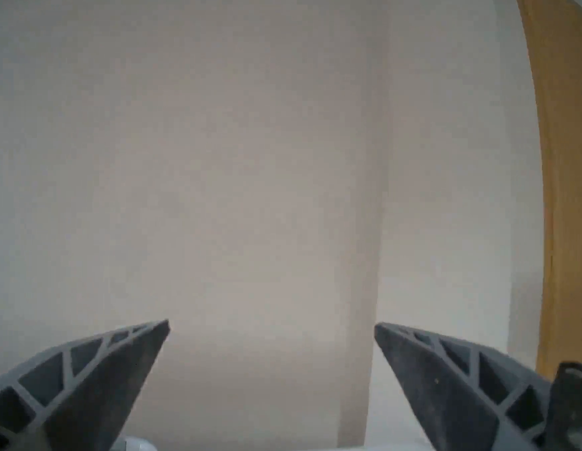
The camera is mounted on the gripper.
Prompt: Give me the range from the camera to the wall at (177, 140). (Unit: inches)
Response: 40.4 inches

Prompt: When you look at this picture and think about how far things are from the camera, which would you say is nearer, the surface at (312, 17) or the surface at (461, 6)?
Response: The surface at (461, 6)

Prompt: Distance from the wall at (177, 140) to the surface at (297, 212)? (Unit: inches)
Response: 18.1 inches

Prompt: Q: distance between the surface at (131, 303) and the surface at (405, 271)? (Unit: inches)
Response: 34.5 inches

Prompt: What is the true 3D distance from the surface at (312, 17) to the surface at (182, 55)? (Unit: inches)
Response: 20.3 inches

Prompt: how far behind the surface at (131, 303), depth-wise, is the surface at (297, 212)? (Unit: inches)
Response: 6.7 inches

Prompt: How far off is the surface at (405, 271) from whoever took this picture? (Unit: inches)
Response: 41.7 inches

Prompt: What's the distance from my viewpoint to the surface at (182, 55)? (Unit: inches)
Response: 41.3 inches

